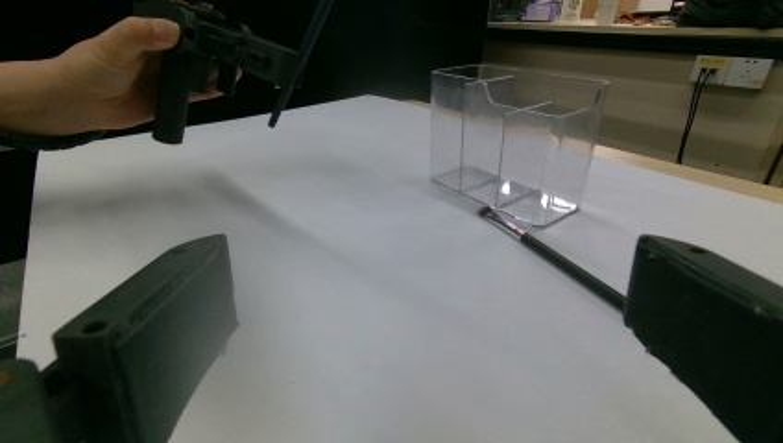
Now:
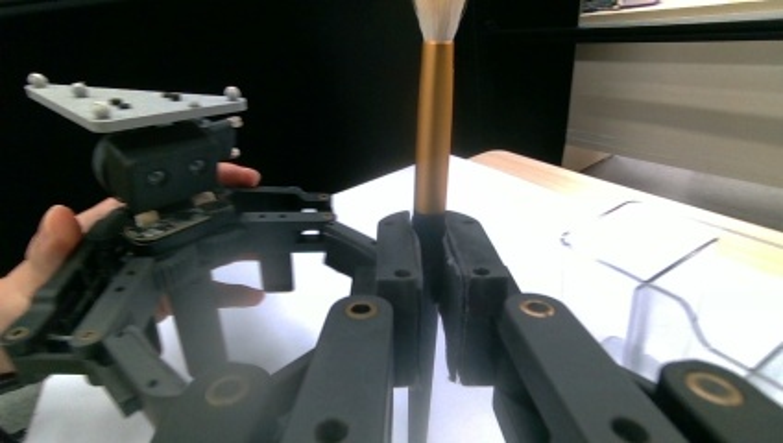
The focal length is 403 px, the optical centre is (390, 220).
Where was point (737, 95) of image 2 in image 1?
hidden
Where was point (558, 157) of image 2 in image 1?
hidden
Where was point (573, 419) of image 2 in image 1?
on the gripper
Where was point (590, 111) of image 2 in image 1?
hidden
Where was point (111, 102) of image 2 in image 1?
out of view
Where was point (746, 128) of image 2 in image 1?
[607, 126]
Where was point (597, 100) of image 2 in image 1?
hidden
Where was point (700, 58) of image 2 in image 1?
[578, 67]
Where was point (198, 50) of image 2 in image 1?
out of view
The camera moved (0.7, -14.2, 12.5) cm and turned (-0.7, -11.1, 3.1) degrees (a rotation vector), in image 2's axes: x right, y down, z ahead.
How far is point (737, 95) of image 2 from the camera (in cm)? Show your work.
In image 1: hidden, so can't triangulate
Depth by eye ≈ 114.0 cm
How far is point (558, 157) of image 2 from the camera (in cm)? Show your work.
In image 1: hidden, so can't triangulate
Depth by eye ≈ 129.3 cm
